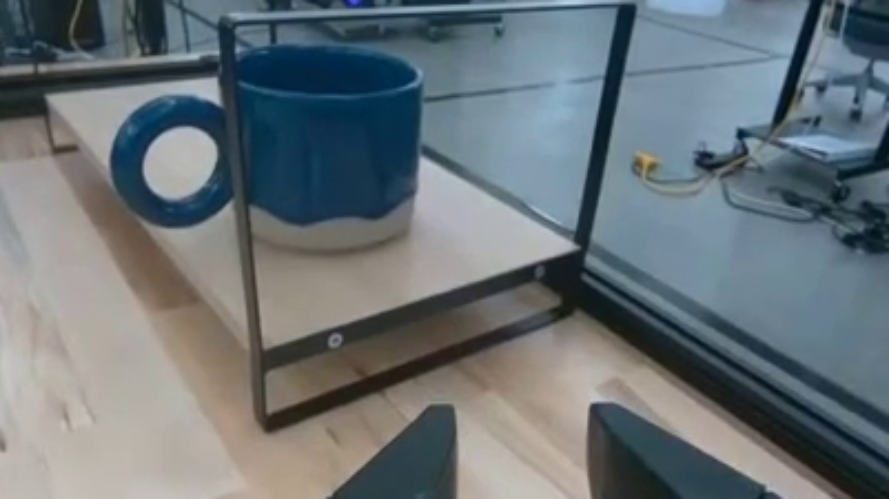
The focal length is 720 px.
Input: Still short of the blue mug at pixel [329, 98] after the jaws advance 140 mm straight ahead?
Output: yes
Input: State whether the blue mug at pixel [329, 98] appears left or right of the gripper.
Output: left
